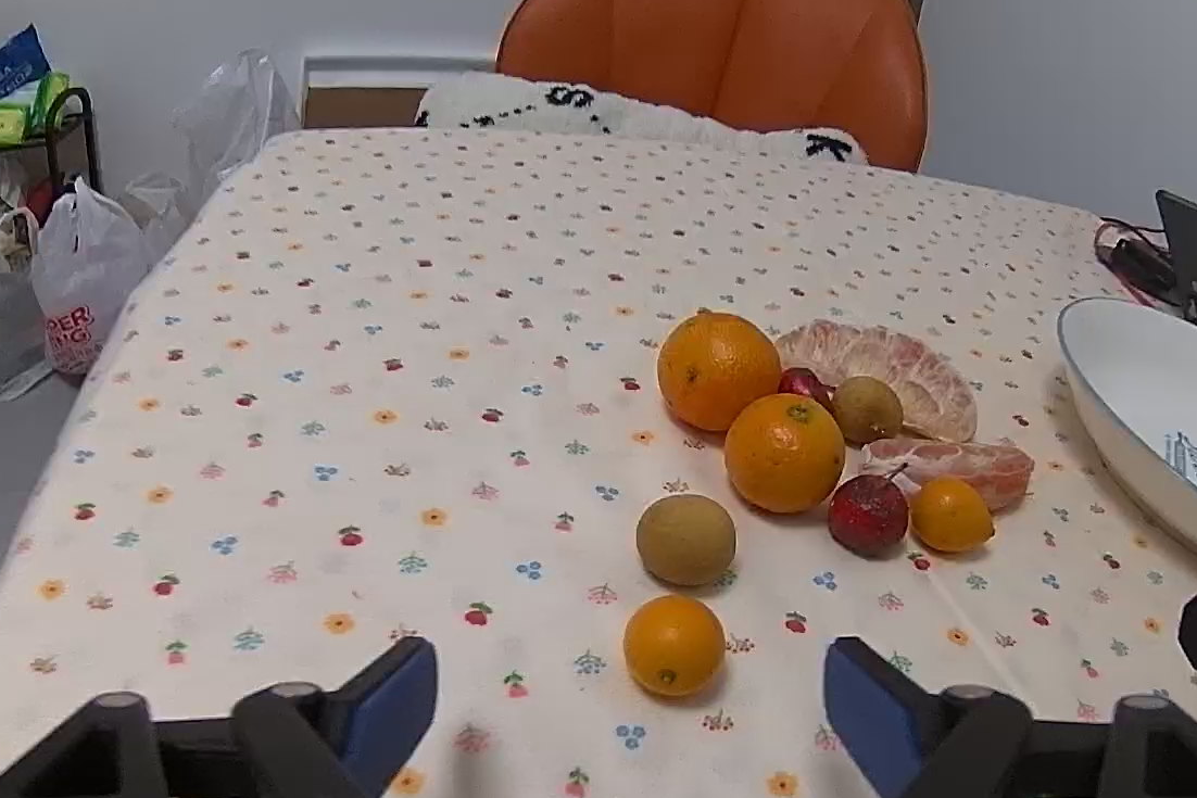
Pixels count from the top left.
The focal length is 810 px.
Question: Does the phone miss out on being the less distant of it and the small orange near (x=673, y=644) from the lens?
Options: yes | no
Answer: yes

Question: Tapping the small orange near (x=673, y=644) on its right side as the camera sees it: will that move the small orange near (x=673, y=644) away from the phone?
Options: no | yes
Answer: yes

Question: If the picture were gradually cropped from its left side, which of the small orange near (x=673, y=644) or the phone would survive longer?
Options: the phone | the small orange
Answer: the phone

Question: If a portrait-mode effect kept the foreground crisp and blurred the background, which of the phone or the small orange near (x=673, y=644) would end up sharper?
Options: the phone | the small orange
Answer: the small orange

